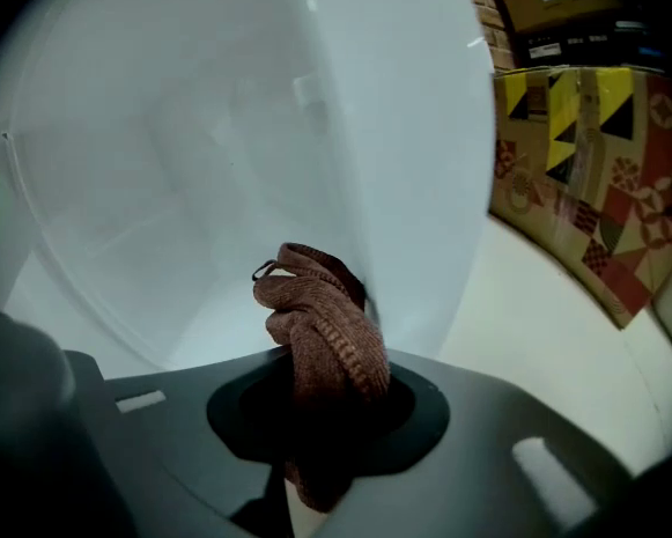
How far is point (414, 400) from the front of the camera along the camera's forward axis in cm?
5.3

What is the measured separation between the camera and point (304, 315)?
8.4 cm

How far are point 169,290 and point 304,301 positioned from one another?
20.7 cm

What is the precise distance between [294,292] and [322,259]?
28 millimetres

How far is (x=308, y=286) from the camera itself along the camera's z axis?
9.1 cm

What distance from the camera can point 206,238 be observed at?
0.207 metres

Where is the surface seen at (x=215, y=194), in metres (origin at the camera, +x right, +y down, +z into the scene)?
(-0.158, -0.096, 0.189)

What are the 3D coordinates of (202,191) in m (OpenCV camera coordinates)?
(-0.176, -0.101, 0.183)

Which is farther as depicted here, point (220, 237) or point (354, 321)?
point (220, 237)

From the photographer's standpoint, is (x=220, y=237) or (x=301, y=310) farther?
(x=220, y=237)

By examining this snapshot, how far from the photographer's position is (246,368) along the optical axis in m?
0.068

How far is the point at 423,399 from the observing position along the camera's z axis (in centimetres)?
5.2

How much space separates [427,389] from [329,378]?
0.133 feet

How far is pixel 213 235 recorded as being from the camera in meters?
0.209

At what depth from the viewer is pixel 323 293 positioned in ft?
0.288

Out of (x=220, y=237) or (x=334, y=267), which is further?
(x=220, y=237)

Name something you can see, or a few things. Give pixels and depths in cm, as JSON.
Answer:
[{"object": "bunched brown knitted cloth", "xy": [325, 336], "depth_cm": 7.5}]

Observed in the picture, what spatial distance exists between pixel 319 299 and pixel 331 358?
1.11 inches
